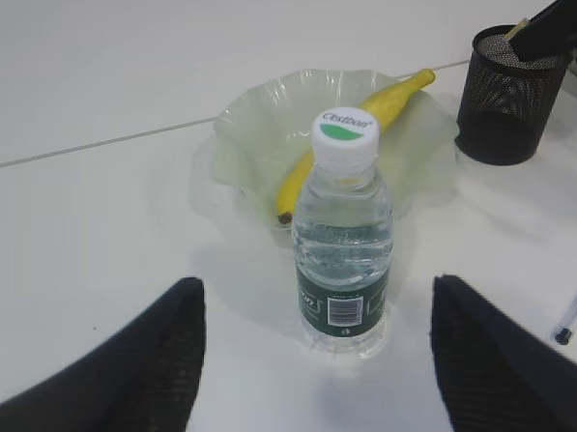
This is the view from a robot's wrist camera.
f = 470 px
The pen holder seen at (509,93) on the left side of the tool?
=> No.
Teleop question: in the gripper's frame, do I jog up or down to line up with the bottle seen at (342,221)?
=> Move the gripper down.
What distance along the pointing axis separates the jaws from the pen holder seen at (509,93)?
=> 0.307 m from the fingertips.
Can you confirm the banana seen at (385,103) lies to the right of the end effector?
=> Yes.
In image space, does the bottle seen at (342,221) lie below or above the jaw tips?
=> The bottle seen at (342,221) appears above the jaw tips in the photo.
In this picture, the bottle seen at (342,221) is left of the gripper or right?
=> My answer: right.
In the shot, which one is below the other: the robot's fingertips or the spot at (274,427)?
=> In the shot, the spot at (274,427) is below the robot's fingertips.
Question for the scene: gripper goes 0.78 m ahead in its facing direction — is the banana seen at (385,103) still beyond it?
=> No.
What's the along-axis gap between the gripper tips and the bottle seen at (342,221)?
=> Approx. 0.121 m.
